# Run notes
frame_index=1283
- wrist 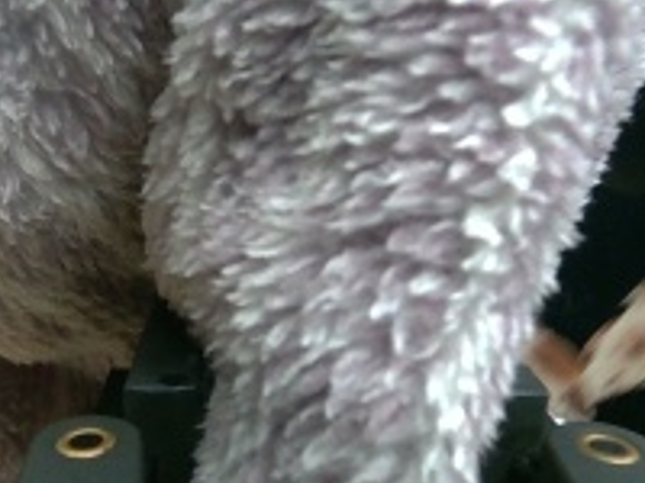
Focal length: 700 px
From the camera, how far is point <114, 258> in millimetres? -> I'd say 92mm.
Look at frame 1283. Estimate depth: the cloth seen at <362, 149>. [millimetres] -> Close to 66mm.
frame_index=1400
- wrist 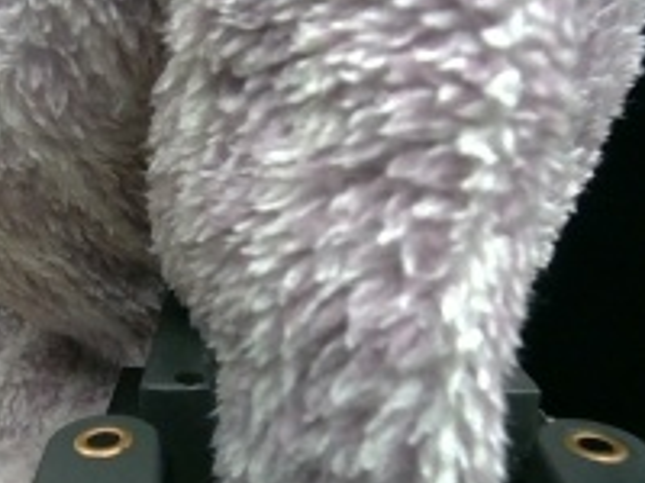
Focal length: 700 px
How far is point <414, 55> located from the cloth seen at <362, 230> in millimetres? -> I'd say 16mm.
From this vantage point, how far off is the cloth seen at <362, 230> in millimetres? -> 65mm, roughly.
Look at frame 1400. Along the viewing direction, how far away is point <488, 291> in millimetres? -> About 64mm from the camera.
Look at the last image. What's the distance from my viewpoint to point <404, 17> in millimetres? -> Estimated at 66mm.
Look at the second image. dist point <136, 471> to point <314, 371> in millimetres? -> The distance is about 20mm.
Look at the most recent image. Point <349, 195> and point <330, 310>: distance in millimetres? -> Roughly 11mm.
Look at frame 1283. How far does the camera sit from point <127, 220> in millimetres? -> Depth: 90mm.
